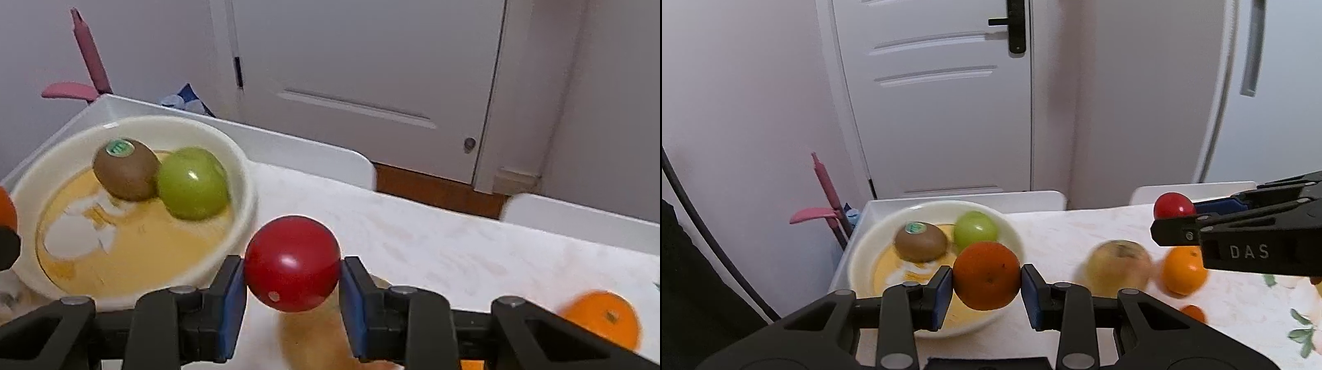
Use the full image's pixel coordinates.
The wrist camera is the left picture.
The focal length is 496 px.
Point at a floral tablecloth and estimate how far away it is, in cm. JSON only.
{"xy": [448, 234], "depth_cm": 34.7}
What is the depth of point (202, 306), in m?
0.101
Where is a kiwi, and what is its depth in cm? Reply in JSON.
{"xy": [126, 168], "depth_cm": 37.2}
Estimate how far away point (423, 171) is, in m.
1.471
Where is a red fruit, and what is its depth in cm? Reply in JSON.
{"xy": [293, 264], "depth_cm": 12.7}
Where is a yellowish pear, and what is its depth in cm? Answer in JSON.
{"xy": [321, 367], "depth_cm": 23.1}
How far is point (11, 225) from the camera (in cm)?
17.6
